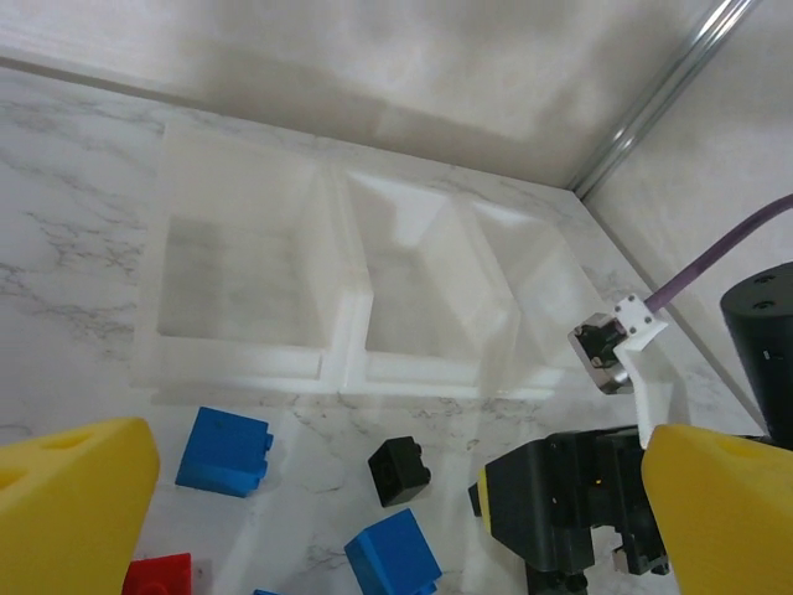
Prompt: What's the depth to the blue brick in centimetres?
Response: 25.1 cm

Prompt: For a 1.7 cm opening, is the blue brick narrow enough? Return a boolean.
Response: false

